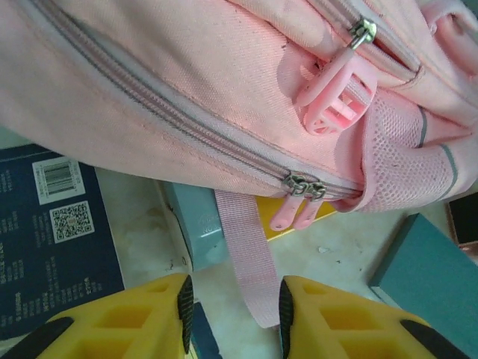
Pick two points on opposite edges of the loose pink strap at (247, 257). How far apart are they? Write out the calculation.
Physical size ≈ 2.4 cm
Edge pixels: (232, 262), (270, 250)
Apparent size = √((270 - 232)² + (262 - 250)²) = 40 px
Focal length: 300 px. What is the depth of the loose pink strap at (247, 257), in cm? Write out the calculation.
Distance from the camera = focal length × physical size / apparent size = 300 × 2.4 / 40 = 18.0 cm
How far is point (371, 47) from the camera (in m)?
0.133
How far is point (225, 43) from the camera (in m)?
0.114
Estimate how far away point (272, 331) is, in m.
0.214
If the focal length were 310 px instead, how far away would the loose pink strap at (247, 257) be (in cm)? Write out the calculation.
Distance from the camera = focal length × physical size / apparent size = 310 × 2.4 / 40 = 18.6 cm
